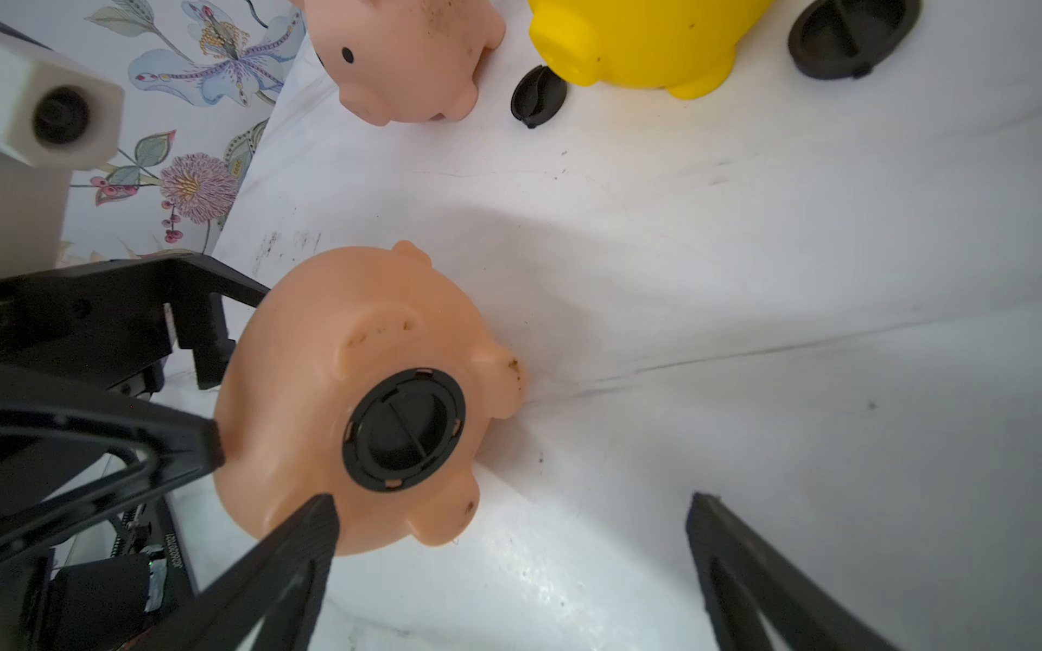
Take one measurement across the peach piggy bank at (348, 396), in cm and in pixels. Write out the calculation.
Physical size ≈ 9.0 cm
Opposite edges: (236, 348), (475, 452)
Size in the image = √((475 − 236)² + (452 − 348)²) = 261 px
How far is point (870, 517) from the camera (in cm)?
10.4
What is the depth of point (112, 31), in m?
0.434
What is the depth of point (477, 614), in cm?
16.0
